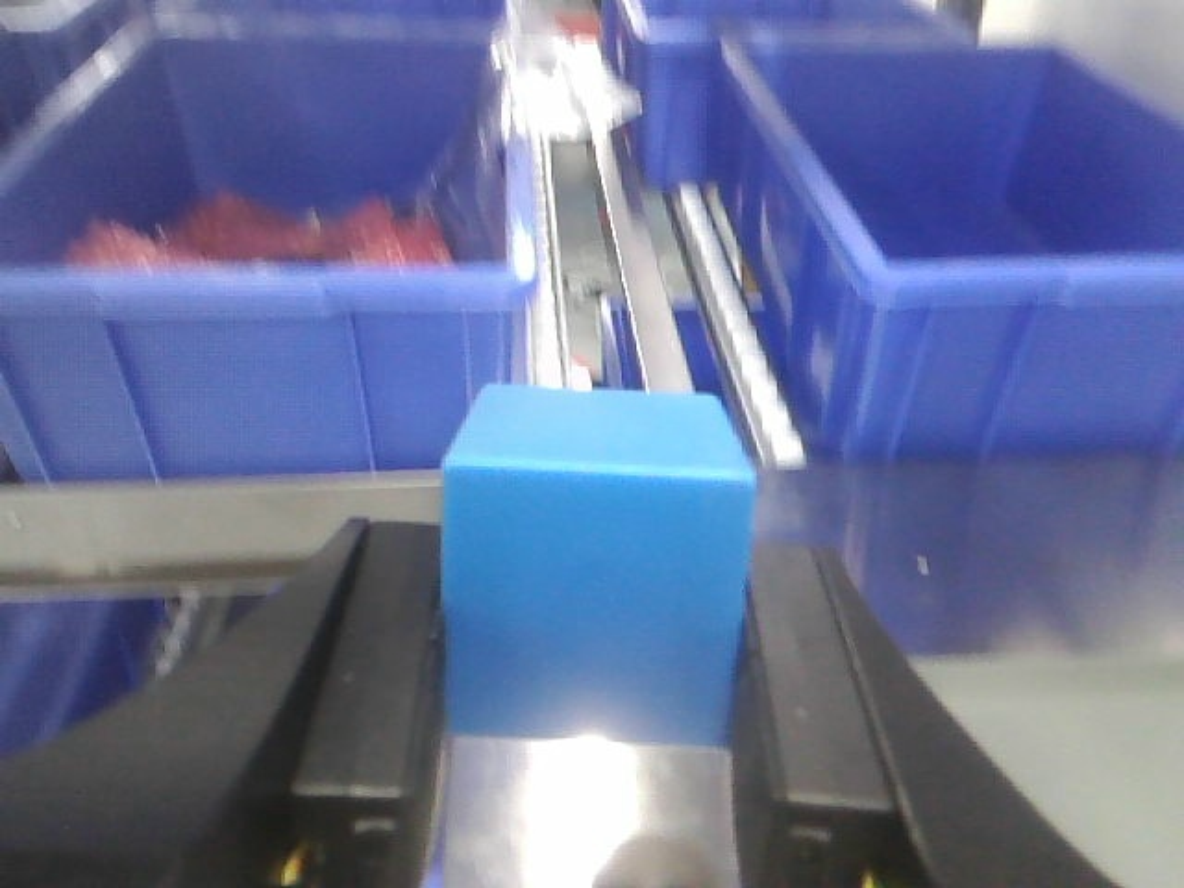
To pick up the blue block at <598, 507>, how wide is it across? -> 0.034 m
how far between the bin at <228, 369> and the blue block at <598, 507> -> 0.481 m
which one is more distant the bin at <228, 369> or the blue block at <598, 507> -> the bin
